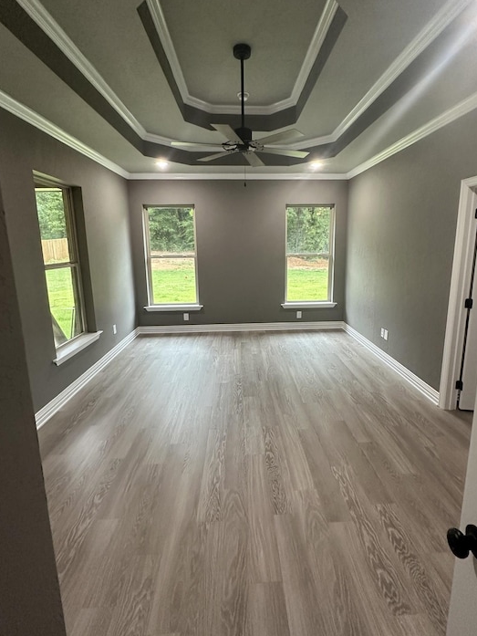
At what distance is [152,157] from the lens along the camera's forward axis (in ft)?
12.3

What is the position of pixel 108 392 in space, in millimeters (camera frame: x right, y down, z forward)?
(-1377, 775, 3323)

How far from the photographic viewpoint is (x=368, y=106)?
2.55 metres

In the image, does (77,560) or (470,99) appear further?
(470,99)

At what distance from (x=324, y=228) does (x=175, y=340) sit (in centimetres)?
314

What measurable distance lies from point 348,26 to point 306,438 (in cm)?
282

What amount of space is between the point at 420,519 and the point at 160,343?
393 cm

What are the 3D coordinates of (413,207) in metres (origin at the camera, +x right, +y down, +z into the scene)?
(1.87, -1.18, 2.96)

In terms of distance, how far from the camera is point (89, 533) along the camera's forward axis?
1.74 metres

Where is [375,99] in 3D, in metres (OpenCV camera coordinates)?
(1.22, -1.94, 2.42)

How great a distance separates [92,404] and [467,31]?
3.98 m

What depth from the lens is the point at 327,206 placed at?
15.9ft

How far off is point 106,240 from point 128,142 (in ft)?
4.24

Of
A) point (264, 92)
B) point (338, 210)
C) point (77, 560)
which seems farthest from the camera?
point (338, 210)

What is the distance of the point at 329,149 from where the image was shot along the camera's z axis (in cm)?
357

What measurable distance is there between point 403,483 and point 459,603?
4.46 ft

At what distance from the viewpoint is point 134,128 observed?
321 cm

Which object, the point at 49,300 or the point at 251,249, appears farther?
the point at 251,249

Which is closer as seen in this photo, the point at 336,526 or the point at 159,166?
the point at 336,526

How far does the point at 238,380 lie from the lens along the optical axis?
347 centimetres

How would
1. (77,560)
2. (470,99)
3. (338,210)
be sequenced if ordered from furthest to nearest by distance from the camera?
(338,210), (470,99), (77,560)

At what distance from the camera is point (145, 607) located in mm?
1391

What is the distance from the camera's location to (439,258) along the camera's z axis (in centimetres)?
264
